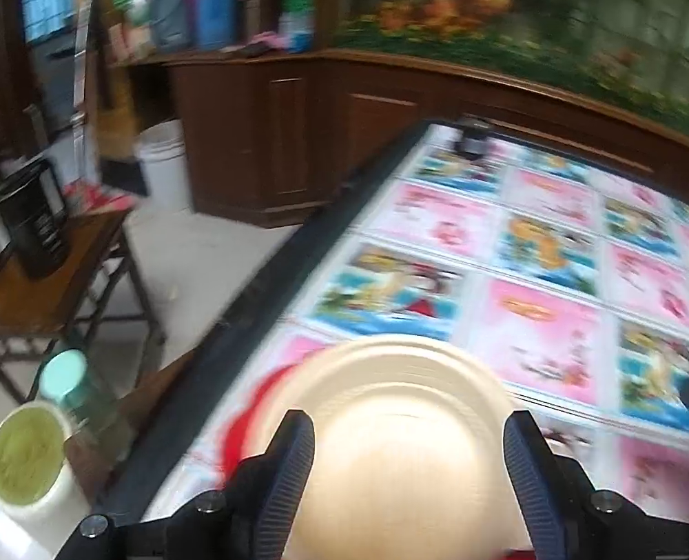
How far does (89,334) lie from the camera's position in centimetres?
76.0

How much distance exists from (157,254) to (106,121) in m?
0.74

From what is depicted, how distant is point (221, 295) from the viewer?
1306mm

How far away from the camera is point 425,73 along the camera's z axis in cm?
114.9

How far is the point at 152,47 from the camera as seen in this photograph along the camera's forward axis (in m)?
1.32

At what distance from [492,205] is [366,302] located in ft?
0.75

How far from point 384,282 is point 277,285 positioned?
0.308 feet

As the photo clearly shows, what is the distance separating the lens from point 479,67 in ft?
3.64

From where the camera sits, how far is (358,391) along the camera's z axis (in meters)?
0.22

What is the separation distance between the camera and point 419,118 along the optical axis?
124.5cm

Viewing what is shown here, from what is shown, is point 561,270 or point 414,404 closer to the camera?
point 414,404

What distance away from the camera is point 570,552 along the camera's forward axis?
2.27 inches

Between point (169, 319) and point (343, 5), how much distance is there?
111.2 cm

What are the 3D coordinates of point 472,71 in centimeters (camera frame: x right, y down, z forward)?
(34.9, -61.4, 109.0)

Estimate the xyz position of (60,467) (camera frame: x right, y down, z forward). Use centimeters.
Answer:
(-48.0, 28.8, 53.2)

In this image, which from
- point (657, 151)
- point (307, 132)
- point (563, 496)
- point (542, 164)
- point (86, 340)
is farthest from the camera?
point (307, 132)

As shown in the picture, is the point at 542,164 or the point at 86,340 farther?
the point at 86,340

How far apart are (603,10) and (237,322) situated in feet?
4.08

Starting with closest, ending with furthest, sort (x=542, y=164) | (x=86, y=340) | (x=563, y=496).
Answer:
1. (x=563, y=496)
2. (x=542, y=164)
3. (x=86, y=340)

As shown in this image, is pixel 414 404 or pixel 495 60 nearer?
pixel 414 404

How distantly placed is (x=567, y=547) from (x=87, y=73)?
80.44 inches

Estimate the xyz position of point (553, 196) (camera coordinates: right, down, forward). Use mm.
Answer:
(275, -115, 510)

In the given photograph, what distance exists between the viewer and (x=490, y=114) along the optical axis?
1148 mm
